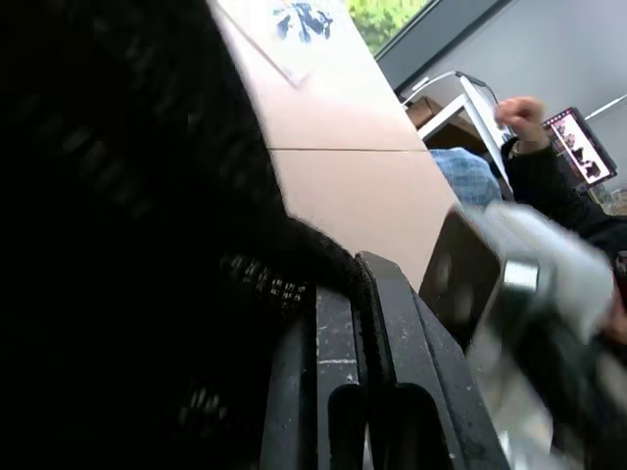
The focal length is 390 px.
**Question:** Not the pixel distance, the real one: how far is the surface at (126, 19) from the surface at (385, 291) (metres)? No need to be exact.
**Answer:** 0.06 m

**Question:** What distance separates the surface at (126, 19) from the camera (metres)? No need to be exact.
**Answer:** Somewhere near 0.05 m.

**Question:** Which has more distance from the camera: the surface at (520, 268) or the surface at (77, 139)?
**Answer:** The surface at (520, 268) sits farther back.

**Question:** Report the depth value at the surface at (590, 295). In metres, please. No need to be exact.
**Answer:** It's 0.10 m away.

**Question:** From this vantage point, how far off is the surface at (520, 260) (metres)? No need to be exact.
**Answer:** Depth: 0.10 m.

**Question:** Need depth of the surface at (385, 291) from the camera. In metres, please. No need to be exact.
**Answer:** About 0.07 m from the camera.

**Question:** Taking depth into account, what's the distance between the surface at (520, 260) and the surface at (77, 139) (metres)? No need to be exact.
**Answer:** Looks like 0.11 m.

